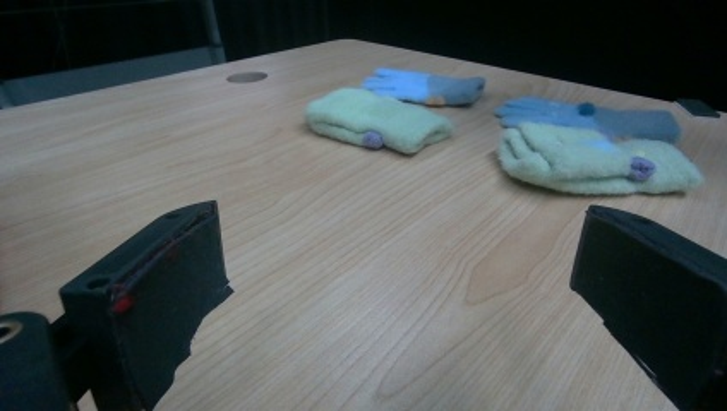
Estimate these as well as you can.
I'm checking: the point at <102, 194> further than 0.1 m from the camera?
Yes
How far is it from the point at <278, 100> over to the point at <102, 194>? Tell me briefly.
approx 0.200 m
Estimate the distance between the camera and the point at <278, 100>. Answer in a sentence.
The depth is 0.392 m.
